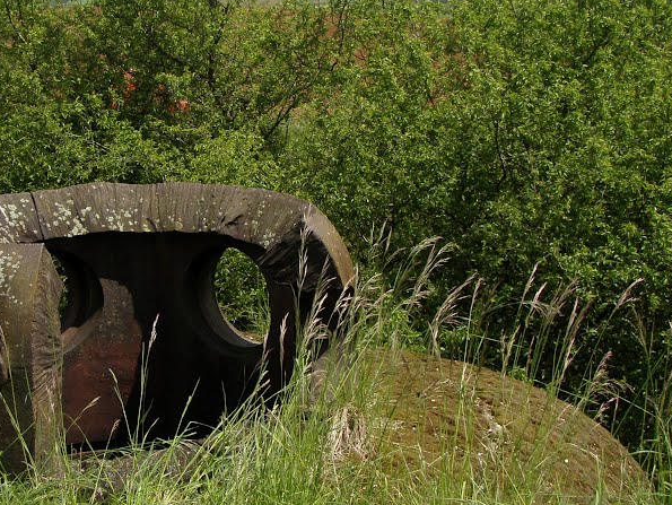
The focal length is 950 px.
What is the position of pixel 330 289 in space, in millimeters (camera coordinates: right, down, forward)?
(-26, 167, 4315)

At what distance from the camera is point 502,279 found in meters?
6.67

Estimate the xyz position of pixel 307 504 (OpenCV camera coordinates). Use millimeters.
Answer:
(-88, 770, 2957)

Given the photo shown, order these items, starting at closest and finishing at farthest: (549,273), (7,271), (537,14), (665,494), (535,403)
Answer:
(665,494), (7,271), (535,403), (549,273), (537,14)

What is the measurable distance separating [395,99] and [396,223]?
1012 millimetres

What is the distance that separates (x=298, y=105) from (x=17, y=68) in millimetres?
2924

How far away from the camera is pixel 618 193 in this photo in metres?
6.21

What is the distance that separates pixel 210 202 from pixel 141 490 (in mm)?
2008

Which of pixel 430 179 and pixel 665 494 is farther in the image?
pixel 430 179

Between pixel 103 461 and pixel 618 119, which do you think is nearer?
pixel 103 461

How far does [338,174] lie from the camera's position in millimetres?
7697

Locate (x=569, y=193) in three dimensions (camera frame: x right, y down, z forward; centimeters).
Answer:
(154, -39, 632)

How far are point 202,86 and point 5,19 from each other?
2298 millimetres

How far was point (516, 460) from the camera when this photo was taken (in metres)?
3.28

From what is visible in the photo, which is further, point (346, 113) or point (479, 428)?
point (346, 113)

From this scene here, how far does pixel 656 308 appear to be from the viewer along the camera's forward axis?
5.84 m

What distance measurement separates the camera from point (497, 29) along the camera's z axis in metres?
7.40

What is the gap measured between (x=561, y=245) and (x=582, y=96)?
1114 mm

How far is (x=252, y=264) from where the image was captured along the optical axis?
7.95 m

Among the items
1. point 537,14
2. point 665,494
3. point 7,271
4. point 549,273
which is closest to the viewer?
point 665,494

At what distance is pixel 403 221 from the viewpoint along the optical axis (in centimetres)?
716

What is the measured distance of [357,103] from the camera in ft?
25.9

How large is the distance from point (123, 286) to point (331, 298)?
160 cm
